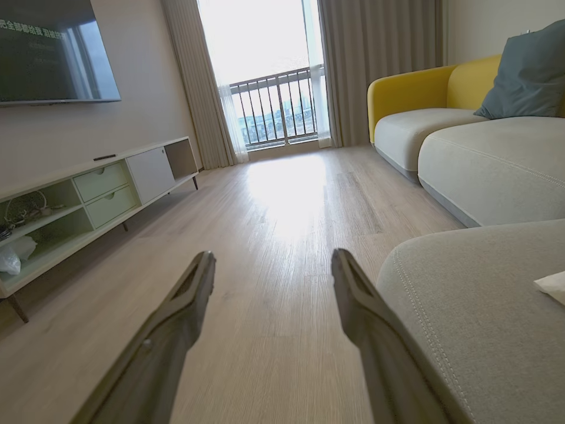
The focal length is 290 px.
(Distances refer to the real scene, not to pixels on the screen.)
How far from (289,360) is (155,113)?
8.931ft

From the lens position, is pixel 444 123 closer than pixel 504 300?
No

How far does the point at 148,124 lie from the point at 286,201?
159.8 cm

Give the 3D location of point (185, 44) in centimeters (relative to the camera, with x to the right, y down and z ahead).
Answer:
(-110.7, -190.3, 325.2)

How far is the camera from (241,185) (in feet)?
8.482

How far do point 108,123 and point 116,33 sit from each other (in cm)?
86.5

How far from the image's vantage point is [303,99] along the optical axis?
3586mm

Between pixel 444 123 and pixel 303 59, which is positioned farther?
pixel 303 59

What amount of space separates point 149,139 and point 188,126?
2.986ft

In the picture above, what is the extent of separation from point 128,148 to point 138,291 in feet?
5.103

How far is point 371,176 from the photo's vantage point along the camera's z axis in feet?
6.938

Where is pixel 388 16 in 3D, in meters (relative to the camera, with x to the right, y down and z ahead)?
(1.094, -2.023, 3.034)

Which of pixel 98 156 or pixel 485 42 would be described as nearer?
pixel 98 156

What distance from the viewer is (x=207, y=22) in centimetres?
325.6

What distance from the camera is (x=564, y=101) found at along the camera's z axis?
125.1 cm

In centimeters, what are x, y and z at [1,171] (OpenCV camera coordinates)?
(-137.2, -19.7, 133.6)

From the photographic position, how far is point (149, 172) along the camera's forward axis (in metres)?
1.963

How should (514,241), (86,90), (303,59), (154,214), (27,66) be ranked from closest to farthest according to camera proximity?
(514,241) < (27,66) < (86,90) < (154,214) < (303,59)

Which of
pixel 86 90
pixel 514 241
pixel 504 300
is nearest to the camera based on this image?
pixel 504 300

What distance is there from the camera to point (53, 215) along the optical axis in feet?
4.244

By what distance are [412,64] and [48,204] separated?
348.2cm

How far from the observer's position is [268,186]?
93.87 inches

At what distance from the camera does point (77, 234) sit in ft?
4.796
